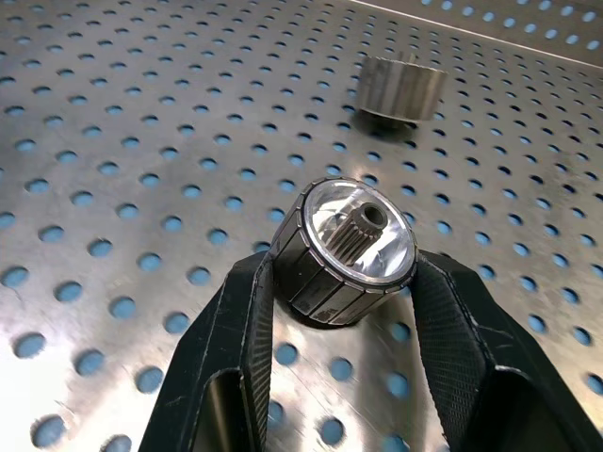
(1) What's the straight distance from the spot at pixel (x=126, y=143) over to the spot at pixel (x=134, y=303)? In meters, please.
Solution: 0.067
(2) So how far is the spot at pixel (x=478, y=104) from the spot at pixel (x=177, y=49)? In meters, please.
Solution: 0.158
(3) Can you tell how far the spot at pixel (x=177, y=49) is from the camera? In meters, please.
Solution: 0.181
